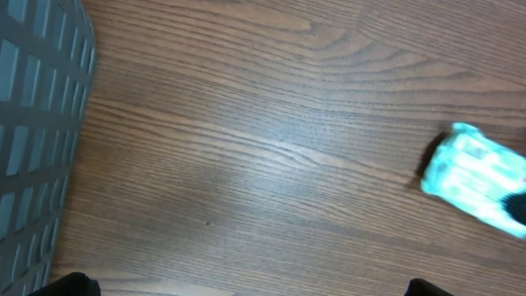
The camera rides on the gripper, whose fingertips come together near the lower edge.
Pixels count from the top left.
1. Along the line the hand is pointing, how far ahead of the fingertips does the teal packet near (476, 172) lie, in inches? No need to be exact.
roughly 9 in
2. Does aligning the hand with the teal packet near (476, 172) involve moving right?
yes
